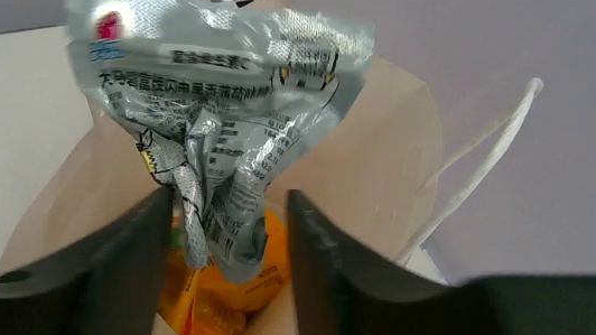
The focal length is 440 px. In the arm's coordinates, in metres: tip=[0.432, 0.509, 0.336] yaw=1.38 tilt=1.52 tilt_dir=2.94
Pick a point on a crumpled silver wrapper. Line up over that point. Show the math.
Crumpled silver wrapper: pixel (213, 89)
Where the gripper would land: (228, 200)
Offset right in the image ≈ -0.015 m
Offset up in the image ≈ 0.011 m
Image right, in the arm's axes = (cos(yaw), sin(yaw)) = (cos(1.38), sin(1.38)) = (0.190, 0.982)
Image up, in the arm's axes = (-sin(yaw), cos(yaw)) = (-0.982, 0.190)
Move = offset right × image right + offset up × image up = -0.015 × (0.190, 0.982) + 0.011 × (-0.982, 0.190) = (-0.014, -0.013) m
New position = tip + move = (0.432, 0.509) + (-0.014, -0.013) = (0.418, 0.496) m
Length of the move = √((-0.014)² + (-0.013)²) = 0.019 m
Already lined up (within 0.02 m)? 0.019 < 0.02, so yes
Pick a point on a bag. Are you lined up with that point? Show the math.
Bag: pixel (381, 156)
Where the gripper would land: (228, 200)
Offset right in the image ≈ 0.121 m
Offset up in the image ≈ 0.094 m
Image right, in the arm's axes = (cos(yaw), sin(yaw)) = (cos(1.38), sin(1.38)) = (0.190, 0.982)
Image up, in the arm's axes = (-sin(yaw), cos(yaw)) = (-0.982, 0.190)
Move = offset right × image right + offset up × image up = 0.121 × (0.190, 0.982) + 0.094 × (-0.982, 0.190) = (-0.069, 0.137) m
New position = tip + move = (0.432, 0.509) + (-0.069, 0.137) = (0.363, 0.646) m
Length of the move = √((-0.069)² + 0.137²) = 0.153 m
Lined up (within 0.02 m)? 0.153 ≥ 0.02, so no
